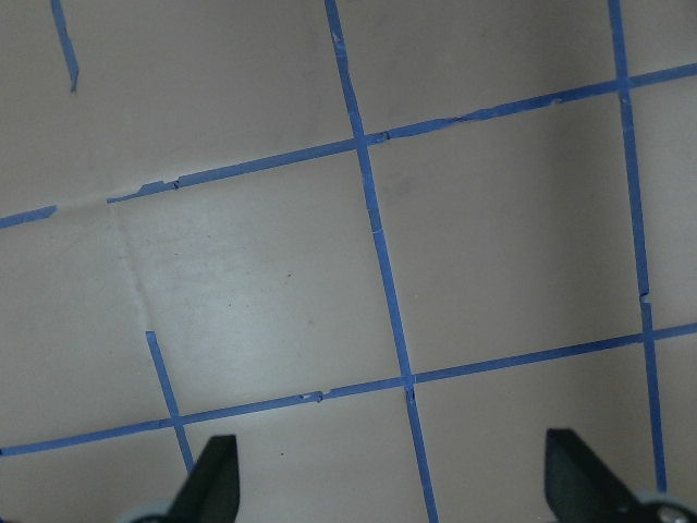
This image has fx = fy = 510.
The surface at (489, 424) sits 52 cm from the camera.
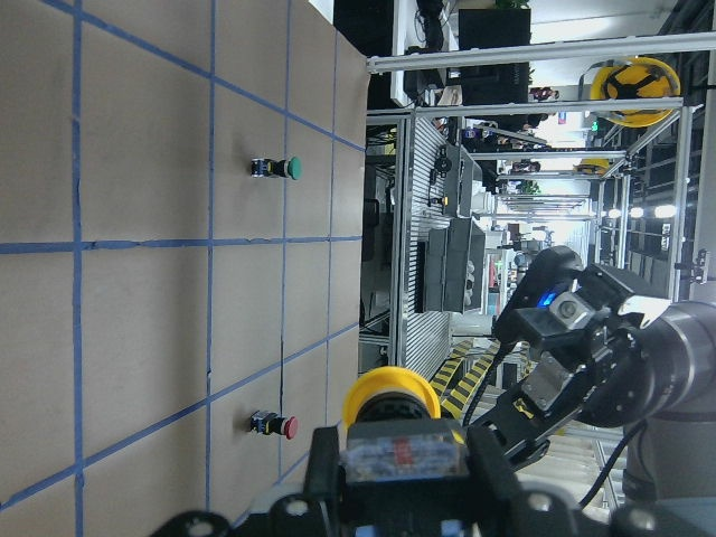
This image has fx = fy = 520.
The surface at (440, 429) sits 15 cm from the camera.
